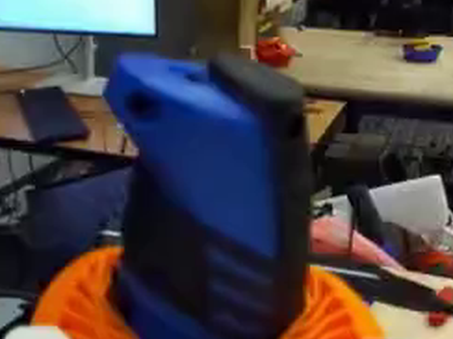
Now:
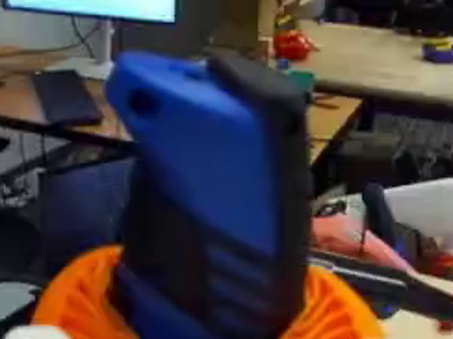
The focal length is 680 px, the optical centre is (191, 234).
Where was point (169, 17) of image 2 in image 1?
[151, 30]
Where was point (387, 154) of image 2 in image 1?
[373, 155]
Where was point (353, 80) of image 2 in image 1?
[336, 83]
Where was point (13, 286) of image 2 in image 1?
[4, 301]
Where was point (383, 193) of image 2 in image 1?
[368, 193]
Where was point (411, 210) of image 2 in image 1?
[397, 208]
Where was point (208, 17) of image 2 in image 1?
[190, 28]
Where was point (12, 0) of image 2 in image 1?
out of view
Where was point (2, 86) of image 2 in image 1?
out of view
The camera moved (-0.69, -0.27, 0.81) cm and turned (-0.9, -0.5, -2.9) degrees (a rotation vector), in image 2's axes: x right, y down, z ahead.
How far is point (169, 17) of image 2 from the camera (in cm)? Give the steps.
Match in image 1: (151, 30)
Lens distortion: small
With the camera's turn undone = (151, 30) rotated by (0.9, 0.5, 2.9) degrees = (167, 17)
Parallax in x = 167 − 169 = -2 px, too small to triangulate
Depth ≈ 187.6 cm
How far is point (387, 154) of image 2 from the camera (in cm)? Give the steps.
Match in image 1: (373, 155)
Lens distortion: small
With the camera's turn undone = (373, 155) rotated by (0.9, 0.5, 2.9) degrees = (384, 153)
Parallax in x = 384 − 387 = -3 px, too small to triangulate
Depth ≈ 268.2 cm
